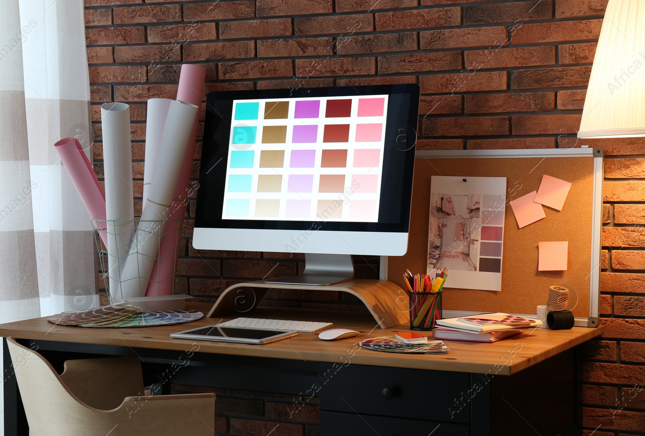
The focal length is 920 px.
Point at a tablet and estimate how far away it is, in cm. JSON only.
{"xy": [234, 334], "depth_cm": 202.0}
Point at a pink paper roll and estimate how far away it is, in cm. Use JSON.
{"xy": [179, 201], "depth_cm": 253.9}
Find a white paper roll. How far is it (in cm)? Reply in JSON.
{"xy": [118, 188], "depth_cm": 233.8}
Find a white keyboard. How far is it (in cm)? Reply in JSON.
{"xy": [277, 324], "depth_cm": 213.0}
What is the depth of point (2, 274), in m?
2.427
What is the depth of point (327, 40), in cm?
254.4
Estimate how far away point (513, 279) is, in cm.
228.9
